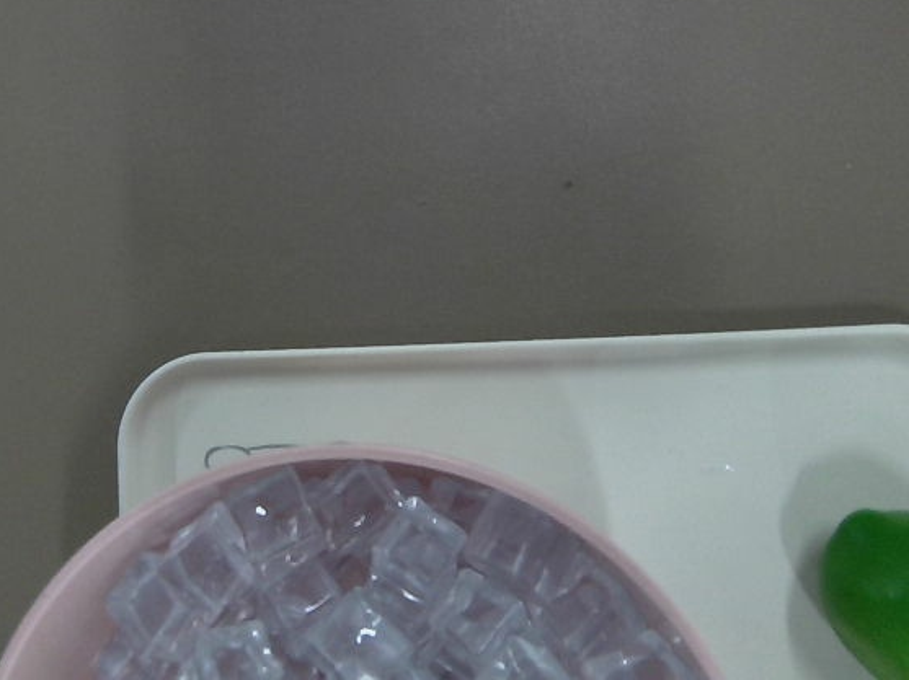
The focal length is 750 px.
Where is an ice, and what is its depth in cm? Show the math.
Position in the image: (279, 525)
Edges: (246, 538), (311, 509)
Size in pixels = sqrt((311 - 246)^2 + (538 - 509)^2) = 71 px
Actual size ≈ 2.1 cm
Depth = focal length * actual size / size in pixels = 750 * 2.1 / 71 = 22.2 cm
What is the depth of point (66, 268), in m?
0.30
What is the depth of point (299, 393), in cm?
28.8
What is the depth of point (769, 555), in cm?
26.9
